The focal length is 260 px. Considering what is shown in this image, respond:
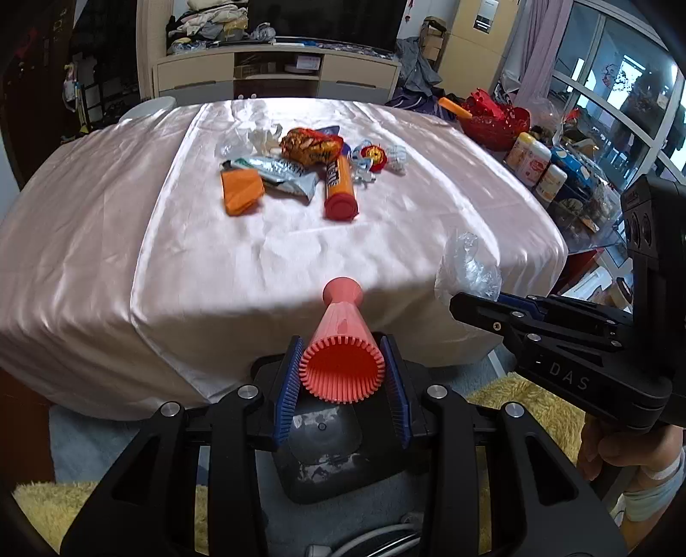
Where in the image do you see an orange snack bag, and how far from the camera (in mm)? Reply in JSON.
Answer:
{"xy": [311, 146], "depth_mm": 264}

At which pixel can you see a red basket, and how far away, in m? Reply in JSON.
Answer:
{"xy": [492, 120], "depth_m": 0.476}

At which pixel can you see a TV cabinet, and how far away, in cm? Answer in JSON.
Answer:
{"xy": [275, 73], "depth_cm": 120.8}

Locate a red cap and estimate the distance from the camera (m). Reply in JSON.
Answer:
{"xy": [341, 208], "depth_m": 0.247}

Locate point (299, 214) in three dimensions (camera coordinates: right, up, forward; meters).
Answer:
(-0.043, 0.061, 0.253)

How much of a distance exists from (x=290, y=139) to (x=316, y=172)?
5.1 cm

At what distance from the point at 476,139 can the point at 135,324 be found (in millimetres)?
756

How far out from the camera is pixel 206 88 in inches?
42.06

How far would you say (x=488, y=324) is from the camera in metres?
0.131

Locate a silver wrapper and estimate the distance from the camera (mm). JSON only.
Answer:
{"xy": [278, 171], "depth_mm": 271}

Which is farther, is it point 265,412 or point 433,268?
point 433,268

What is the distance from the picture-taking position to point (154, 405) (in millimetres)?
272

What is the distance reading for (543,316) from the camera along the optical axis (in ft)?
0.425

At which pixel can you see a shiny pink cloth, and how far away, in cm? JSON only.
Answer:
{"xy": [128, 223], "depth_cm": 20.2}

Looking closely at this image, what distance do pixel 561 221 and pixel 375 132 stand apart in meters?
0.506

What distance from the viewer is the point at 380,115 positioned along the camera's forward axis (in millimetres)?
510

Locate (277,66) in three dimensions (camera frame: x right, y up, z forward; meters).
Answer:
(-0.411, 1.294, 1.214)

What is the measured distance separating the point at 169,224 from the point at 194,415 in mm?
212

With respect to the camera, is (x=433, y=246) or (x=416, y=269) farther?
(x=433, y=246)

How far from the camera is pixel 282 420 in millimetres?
70

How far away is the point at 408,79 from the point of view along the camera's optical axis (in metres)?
1.362

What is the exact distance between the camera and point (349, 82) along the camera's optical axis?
1.288m
